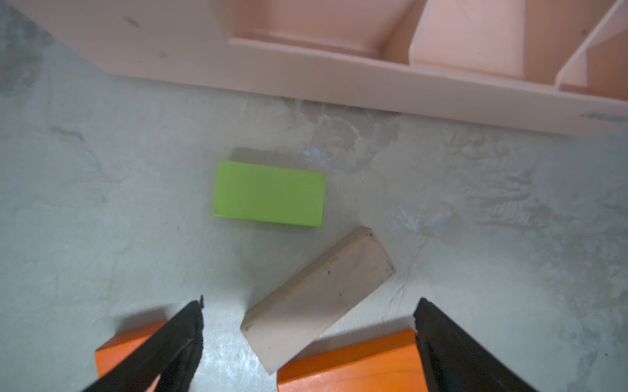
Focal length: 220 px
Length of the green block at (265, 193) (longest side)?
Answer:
61 mm
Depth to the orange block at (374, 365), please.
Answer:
129 mm
